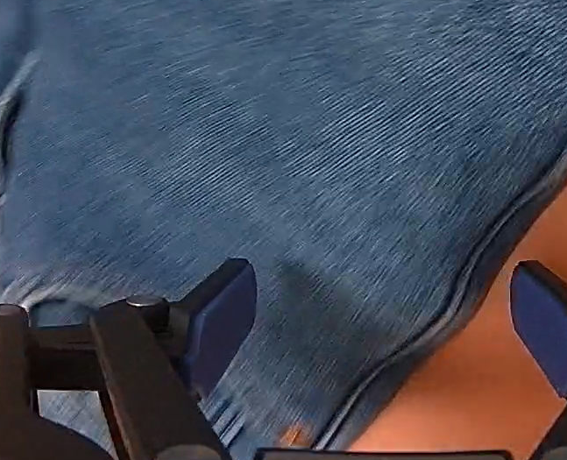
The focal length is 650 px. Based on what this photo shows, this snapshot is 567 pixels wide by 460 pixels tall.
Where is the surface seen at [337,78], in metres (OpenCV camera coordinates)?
(0.014, -0.039, 0.162)

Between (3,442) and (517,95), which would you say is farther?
(517,95)

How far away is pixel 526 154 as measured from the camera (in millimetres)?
139

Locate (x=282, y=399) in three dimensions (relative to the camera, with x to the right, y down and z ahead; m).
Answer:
(-0.001, 0.053, 0.197)

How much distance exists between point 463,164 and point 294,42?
5.7 centimetres

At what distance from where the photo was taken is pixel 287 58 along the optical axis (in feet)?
0.561

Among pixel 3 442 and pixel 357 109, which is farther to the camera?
pixel 357 109

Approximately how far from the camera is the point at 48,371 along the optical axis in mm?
96

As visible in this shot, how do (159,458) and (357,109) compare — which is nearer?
(159,458)

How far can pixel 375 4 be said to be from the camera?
151 millimetres

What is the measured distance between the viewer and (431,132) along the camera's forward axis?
150 millimetres

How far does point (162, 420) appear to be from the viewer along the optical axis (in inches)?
2.96

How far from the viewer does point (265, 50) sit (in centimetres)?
17.5

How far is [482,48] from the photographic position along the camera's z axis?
13.8 centimetres

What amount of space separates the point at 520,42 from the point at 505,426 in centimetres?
9.9

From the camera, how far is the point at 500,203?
0.146 metres

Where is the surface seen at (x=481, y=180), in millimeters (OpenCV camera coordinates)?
(46, -11, 146)

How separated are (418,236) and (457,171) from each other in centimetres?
2.0

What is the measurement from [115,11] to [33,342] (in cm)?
14.9

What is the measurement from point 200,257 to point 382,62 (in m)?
0.087

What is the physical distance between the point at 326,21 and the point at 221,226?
0.070 meters
